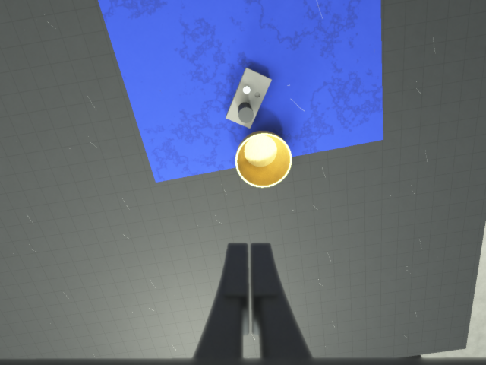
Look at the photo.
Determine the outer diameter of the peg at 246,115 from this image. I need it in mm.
About 20 mm.
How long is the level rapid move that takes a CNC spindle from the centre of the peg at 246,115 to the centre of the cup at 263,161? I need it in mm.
About 74 mm.
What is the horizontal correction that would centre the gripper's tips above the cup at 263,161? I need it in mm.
About 73 mm.
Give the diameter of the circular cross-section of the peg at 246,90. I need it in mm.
About 10 mm.
